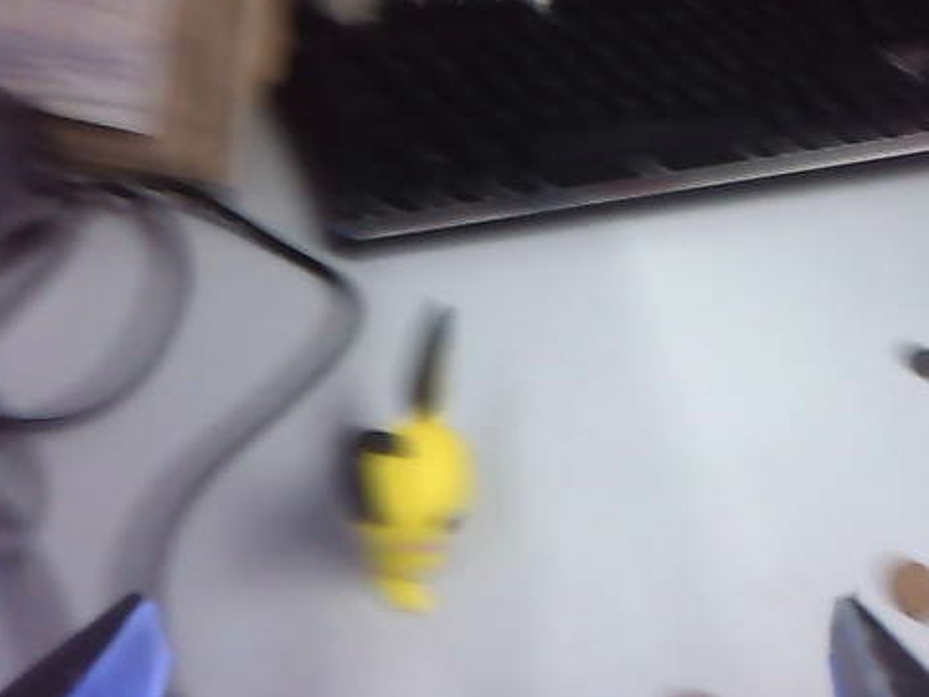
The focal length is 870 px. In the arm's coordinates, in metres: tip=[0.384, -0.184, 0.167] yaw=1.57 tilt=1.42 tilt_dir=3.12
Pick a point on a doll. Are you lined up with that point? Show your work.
Doll: pixel (410, 506)
Spot straight below the gripper: below the picture
Offset right in the picture ~ -0.019 m
Offset up in the picture ~ 0.079 m
Picture right, in the arm's axes = (cos(yaw), sin(yaw)) = (cos(1.57), sin(1.57)) = (0.001, 1.000)
Picture up, in the arm's axes = (-sin(yaw), cos(yaw)) = (-1.000, 0.001)
Move = offset right * picture right + offset up * picture up = -0.019 * (0.001, 1.000) + 0.079 * (-1.000, 0.001) = (-0.079, -0.019) m
Target = tip + move = (0.384, -0.184) + (-0.079, -0.019) = (0.305, -0.203) m
Distance to move = sqrt((-0.079)**2 + (-0.019)**2) = 0.081 m
Lined up (within 0.02 m)? 0.081 >= 0.02, so no
